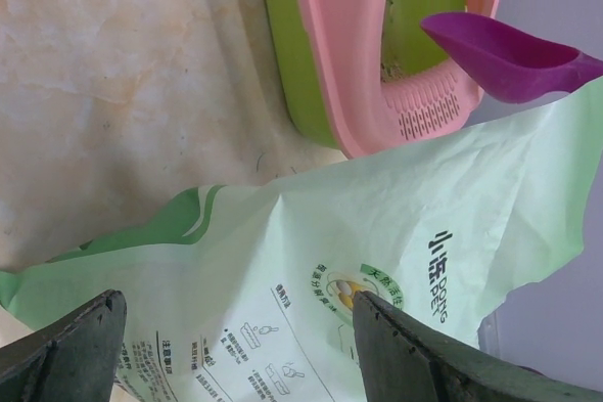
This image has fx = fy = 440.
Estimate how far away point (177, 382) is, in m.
0.233
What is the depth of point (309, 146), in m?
0.468
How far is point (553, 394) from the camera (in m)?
0.067
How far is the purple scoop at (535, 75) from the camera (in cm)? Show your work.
Real size ≈ 4.6 cm
Edge pixels: (527, 101), (548, 41)
Apparent size = √((548 − 527)² + (101 − 41)²) = 64 px
Distance from the camera = focal length × real size / apparent size = 440 × 4.6 / 64 = 31.6 cm
